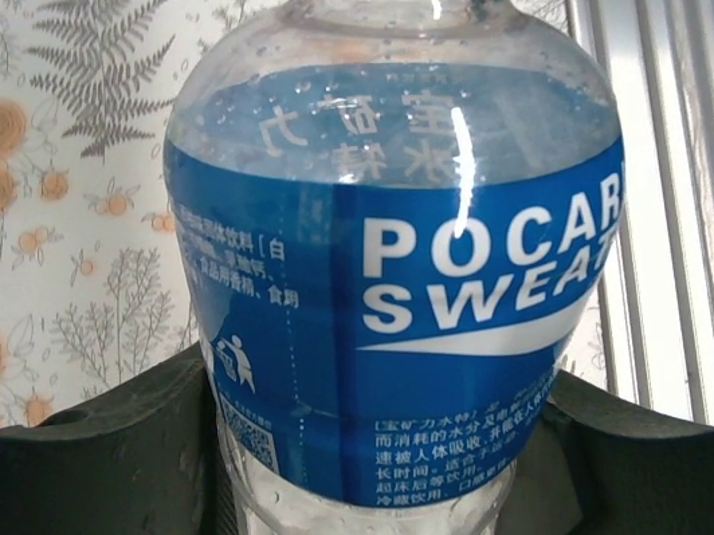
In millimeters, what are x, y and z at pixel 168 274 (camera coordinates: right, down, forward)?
(-115, 4, 320)

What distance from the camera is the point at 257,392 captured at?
0.241 feet

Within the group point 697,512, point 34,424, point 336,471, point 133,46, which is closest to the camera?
point 697,512

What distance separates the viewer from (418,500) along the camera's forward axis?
7.3cm

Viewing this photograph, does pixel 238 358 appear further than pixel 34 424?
No

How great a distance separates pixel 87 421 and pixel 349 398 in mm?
39

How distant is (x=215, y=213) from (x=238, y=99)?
0.015 meters

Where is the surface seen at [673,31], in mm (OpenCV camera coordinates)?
(199, -149, 324)

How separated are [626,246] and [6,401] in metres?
0.383

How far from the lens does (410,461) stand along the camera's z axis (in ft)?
0.228

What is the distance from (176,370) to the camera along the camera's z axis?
0.331ft

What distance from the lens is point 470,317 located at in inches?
2.39

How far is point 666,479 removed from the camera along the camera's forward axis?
0.054 meters

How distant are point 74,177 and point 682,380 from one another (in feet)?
1.270

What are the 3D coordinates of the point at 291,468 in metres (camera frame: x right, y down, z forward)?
(-0.009, 0.029, 0.077)

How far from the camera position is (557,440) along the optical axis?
3.00 inches

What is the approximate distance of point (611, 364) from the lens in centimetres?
30.3

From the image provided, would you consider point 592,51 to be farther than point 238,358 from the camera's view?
Yes

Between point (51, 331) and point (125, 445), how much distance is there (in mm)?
297

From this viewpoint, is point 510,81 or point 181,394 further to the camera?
point 181,394

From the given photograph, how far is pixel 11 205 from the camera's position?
1.084ft

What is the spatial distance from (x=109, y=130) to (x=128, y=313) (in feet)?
0.387

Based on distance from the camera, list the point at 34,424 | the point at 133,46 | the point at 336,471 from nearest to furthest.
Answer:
the point at 336,471 → the point at 34,424 → the point at 133,46
